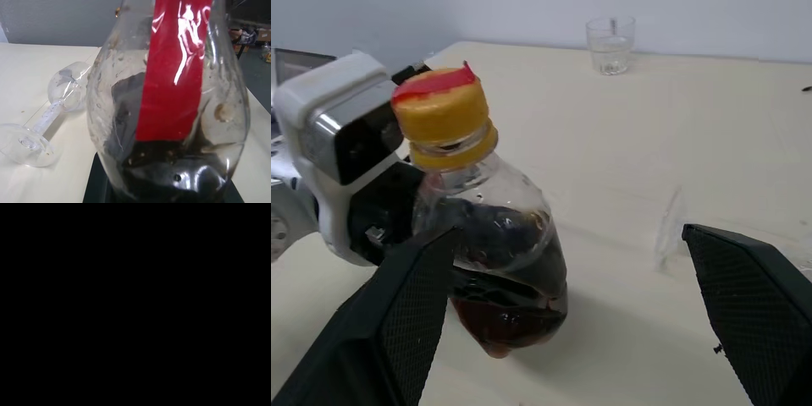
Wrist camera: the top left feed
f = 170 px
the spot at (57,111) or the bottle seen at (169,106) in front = bottle seen at (169,106)
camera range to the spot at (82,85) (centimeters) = 26.6
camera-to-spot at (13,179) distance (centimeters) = 18.5
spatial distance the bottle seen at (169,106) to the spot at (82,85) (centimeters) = 22.2
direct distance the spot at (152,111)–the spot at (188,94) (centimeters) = 1.6
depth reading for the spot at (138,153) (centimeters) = 6.5
